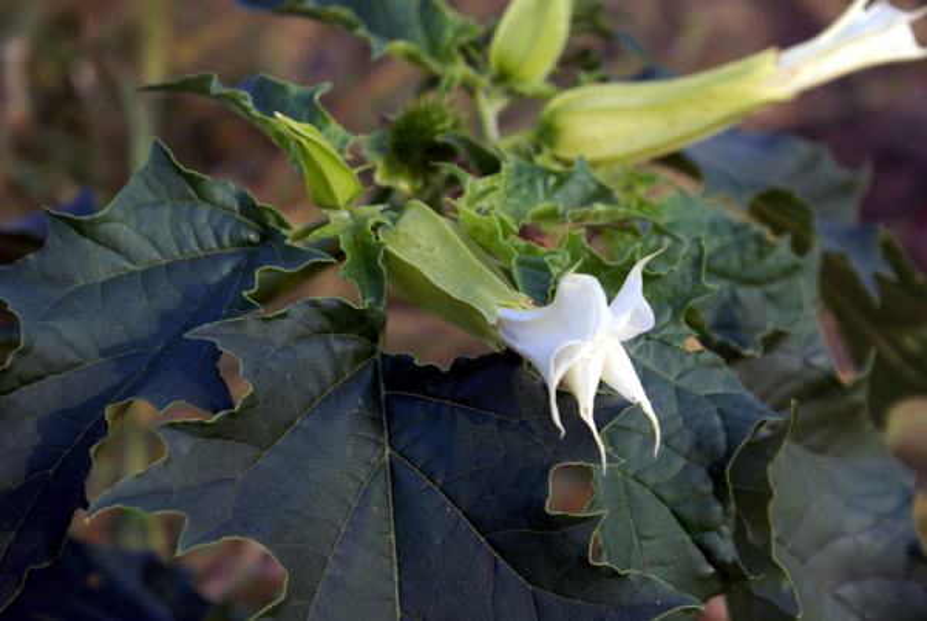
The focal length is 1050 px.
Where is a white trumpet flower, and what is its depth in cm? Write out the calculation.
Location: (584, 342)
Opposite edges: (555, 297), (655, 454)
Apparent span = sqrt((655 - 555)^2 + (454 - 297)^2) = 186 px
Actual span ≈ 2.8 cm
Distance from the camera = focal length * actual span / apparent span = 1050 * 2.8 / 186 = 15.8 cm
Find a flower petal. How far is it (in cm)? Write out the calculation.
Location: (587, 388)
Opposite edges: (586, 356), (603, 470)
Apparent span = sqrt((603 - 586)^2 + (470 - 356)^2) = 115 px
Actual span ≈ 1.7 cm
Distance from the camera = focal length * actual span / apparent span = 1050 * 1.7 / 115 = 15.5 cm
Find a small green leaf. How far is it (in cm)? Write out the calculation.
Location: (266, 105)
Opposite edges: (146, 87), (353, 136)
Apparent span = sqrt((353 - 146)^2 + (136 - 87)^2) = 213 px
Actual span ≈ 4.0 cm
Distance from the camera = focal length * actual span / apparent span = 1050 * 4.0 / 213 = 19.7 cm
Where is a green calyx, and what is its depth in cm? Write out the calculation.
Location: (447, 272)
Opposite edges: (394, 226), (498, 317)
Apparent span = sqrt((498 - 394)^2 + (317 - 226)^2) = 138 px
Actual span ≈ 2.4 cm
Distance from the camera = focal length * actual span / apparent span = 1050 * 2.4 / 138 = 18.3 cm
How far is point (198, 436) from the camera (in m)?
0.15
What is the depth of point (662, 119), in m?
0.23
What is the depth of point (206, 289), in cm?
18.3
